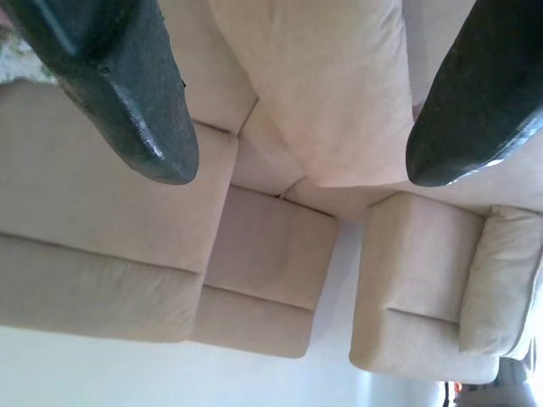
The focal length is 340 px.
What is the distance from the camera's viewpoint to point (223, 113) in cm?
90.2

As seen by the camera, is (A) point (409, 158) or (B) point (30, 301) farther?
(B) point (30, 301)

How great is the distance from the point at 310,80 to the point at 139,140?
531 mm

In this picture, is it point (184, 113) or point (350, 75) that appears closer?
point (184, 113)

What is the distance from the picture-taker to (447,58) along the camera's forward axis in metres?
0.09

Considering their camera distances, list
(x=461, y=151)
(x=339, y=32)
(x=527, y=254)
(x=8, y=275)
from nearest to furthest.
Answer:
(x=461, y=151), (x=339, y=32), (x=8, y=275), (x=527, y=254)

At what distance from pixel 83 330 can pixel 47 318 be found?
9.2 cm

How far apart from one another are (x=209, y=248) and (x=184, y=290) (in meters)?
0.13

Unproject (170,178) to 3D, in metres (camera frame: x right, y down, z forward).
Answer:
(-0.029, -0.009, 0.094)

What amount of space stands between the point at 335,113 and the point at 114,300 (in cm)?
71.7

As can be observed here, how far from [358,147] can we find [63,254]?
0.77 metres

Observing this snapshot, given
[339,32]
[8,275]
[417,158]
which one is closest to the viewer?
[417,158]

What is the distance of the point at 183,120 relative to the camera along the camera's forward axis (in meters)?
0.09

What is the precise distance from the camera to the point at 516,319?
111.3 cm

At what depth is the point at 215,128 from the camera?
0.97 metres

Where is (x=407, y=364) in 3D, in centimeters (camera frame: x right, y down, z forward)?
(42.5, 50.4, 111.7)

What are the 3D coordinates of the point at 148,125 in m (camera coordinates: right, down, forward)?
(-0.026, -0.017, 0.068)

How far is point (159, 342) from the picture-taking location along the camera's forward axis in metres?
0.92

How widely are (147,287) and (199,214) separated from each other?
235 mm

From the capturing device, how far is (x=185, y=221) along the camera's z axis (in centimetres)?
92.4

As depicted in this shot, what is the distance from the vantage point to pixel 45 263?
853 millimetres

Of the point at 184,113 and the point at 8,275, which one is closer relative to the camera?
the point at 184,113

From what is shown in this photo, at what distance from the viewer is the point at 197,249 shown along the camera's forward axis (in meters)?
0.94
